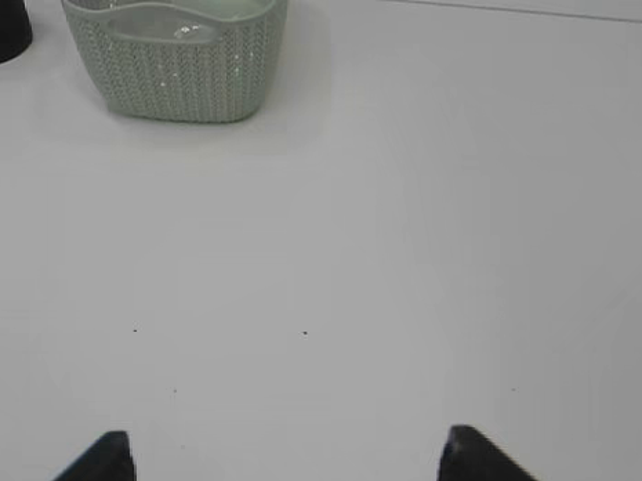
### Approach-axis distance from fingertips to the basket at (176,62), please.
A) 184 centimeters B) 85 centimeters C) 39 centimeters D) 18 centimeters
C

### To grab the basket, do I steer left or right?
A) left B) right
A

